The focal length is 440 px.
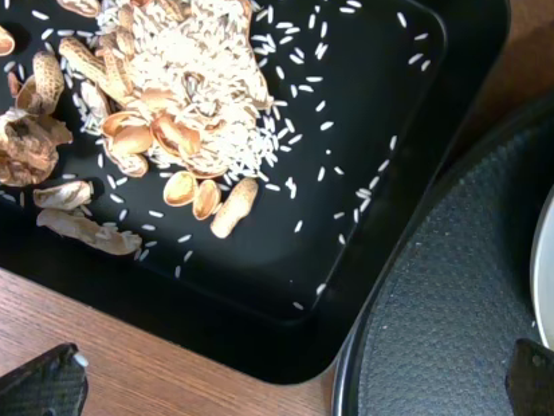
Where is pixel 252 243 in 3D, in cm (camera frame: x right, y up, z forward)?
(-1.2, -1.8, 21.7)

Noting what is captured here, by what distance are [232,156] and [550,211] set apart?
0.480ft

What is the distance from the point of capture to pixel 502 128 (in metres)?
0.190

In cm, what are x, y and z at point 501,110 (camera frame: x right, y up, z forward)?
(10.7, 4.6, 20.1)

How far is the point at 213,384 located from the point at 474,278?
0.147 m

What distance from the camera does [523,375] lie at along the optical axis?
87 millimetres

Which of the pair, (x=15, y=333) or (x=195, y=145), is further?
(x=15, y=333)

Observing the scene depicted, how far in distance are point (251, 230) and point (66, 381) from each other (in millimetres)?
132

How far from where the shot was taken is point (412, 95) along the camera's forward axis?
200mm

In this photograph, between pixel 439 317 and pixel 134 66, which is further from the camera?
pixel 439 317

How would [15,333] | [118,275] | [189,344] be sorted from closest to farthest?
[189,344], [118,275], [15,333]

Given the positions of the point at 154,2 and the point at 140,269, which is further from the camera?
the point at 140,269

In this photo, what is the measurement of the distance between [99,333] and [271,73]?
0.523ft

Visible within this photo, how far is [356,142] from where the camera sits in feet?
0.673

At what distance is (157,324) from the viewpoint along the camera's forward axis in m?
0.191

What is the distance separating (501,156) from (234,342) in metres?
0.153

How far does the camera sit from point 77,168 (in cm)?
21.4

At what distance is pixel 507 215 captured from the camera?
0.680 ft

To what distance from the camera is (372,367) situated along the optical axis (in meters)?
0.226

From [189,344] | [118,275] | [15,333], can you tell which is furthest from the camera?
[15,333]

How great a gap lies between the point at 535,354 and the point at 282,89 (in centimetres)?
15.4

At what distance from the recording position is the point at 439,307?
0.218 m

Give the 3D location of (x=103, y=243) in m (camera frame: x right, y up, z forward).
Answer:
(-0.084, -0.017, 0.217)
